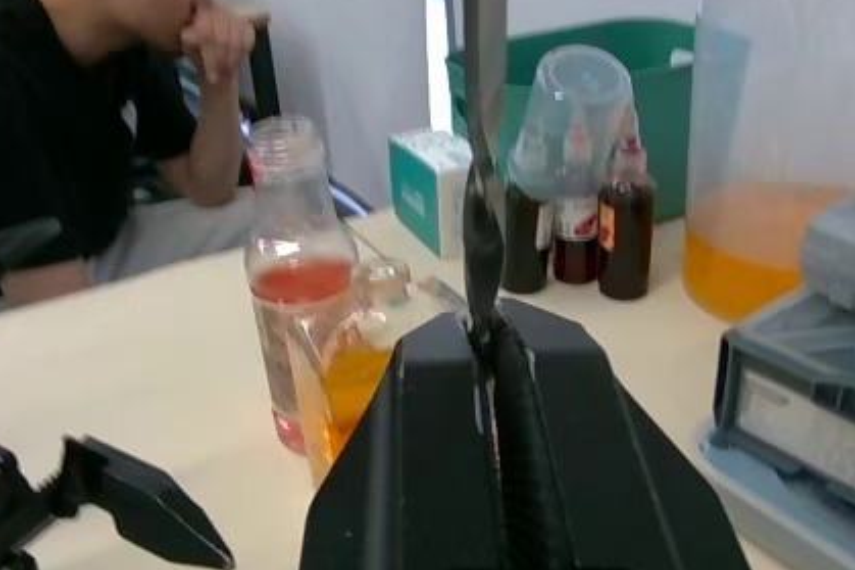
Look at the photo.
Q: I need the width of the bottle at (x=627, y=203). Use centimetres.
A: Looks like 4.0 cm.
Q: Work out how long the bottle at (x=627, y=203) is. Use centimetres.
A: Approximately 14.6 cm.
Q: From this vantage point, how far off is the bottle at (x=627, y=203)? Use centimetres.
A: Approximately 58.6 cm.
